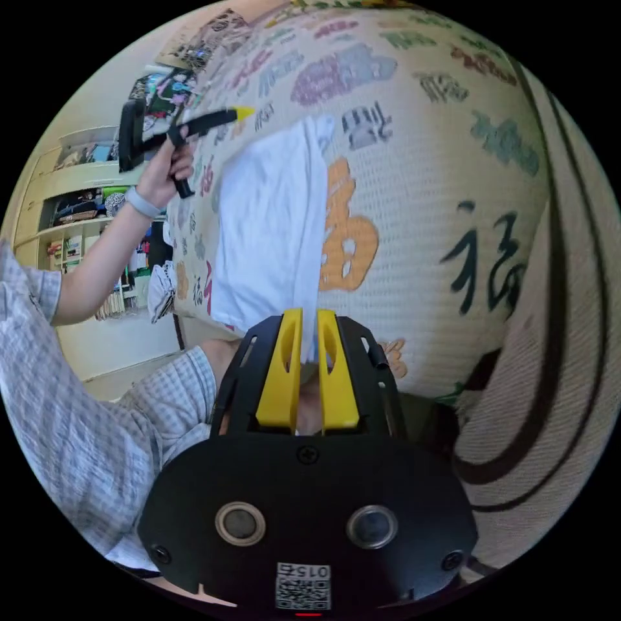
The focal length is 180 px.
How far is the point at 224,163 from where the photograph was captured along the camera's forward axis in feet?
1.033

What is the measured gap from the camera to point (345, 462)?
0.137 feet

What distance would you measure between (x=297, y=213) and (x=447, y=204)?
7.18 inches

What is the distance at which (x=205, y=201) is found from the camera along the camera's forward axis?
400mm

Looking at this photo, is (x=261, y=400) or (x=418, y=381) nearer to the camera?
(x=261, y=400)

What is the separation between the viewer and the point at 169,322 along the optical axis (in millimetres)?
2601

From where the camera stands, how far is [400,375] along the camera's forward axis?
19.6cm

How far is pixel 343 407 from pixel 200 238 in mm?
580

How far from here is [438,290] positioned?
0.151m

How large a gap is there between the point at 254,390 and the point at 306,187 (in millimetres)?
247

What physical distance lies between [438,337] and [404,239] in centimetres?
10.6

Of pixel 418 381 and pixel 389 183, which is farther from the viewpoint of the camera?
pixel 418 381

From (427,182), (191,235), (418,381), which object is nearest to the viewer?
(427,182)

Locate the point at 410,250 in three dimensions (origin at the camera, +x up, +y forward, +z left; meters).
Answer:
(0.064, 0.159, -0.099)

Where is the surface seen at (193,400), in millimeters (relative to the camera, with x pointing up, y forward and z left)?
(-182, 317, 253)

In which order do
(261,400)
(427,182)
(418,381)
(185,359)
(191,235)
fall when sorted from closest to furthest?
(261,400)
(427,182)
(418,381)
(185,359)
(191,235)

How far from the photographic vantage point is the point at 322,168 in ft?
0.627

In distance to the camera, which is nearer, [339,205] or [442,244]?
[442,244]

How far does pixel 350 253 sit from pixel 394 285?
0.201ft

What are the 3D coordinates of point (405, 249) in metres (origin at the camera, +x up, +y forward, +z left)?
(0.066, 0.162, -0.095)

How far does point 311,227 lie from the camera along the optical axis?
21.9 cm

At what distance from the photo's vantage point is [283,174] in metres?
0.224

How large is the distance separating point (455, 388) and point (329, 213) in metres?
0.257
